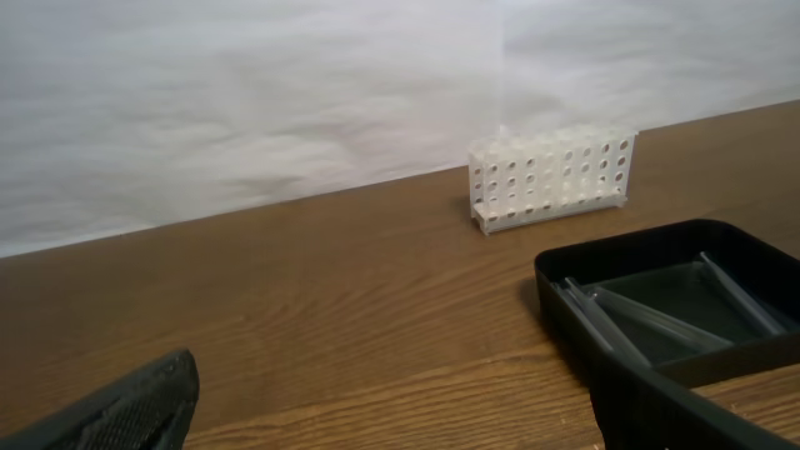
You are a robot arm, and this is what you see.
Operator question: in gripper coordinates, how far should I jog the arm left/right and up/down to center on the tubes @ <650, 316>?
Shift 8 inches to the right and 5 inches down.
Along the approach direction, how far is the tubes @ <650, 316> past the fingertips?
Approx. 8 inches.
